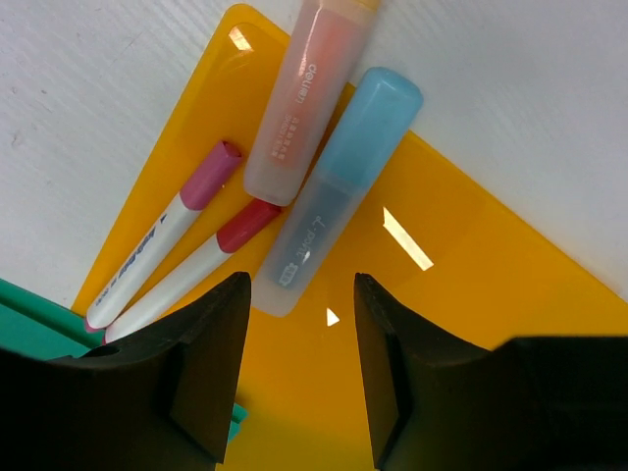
**To close the gap between the yellow folder at column 471, row 255 and the blue highlighter at column 339, row 196 by moving only the yellow folder at column 471, row 255, which way should the arm slide it in the image, right or left?**
left

**Does moving the yellow folder at column 471, row 255 rightward, as the camera sees it, eat into the gap between it and the blue highlighter at column 339, row 196?**
no

**If your eyes travel up the frame, which of the blue highlighter at column 339, row 196 or the orange highlighter at column 309, row 93 is the final one they meet?**
the orange highlighter

